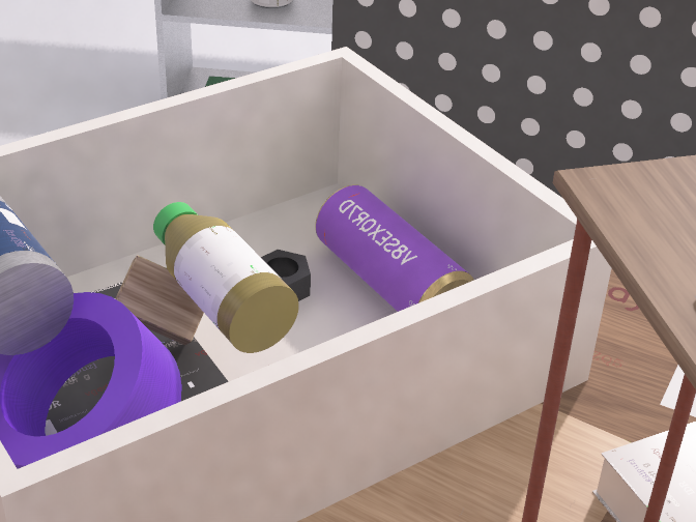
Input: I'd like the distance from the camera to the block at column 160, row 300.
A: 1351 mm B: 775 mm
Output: B
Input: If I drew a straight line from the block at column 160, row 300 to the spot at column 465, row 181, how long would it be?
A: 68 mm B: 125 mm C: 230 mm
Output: C
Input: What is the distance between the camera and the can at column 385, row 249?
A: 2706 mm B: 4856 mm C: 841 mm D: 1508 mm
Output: C
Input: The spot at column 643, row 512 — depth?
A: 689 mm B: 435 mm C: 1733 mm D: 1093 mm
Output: A
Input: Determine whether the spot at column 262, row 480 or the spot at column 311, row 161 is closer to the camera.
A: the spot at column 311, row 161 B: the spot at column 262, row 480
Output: B
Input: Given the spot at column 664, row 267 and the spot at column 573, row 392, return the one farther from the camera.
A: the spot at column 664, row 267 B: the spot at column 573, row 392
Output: B
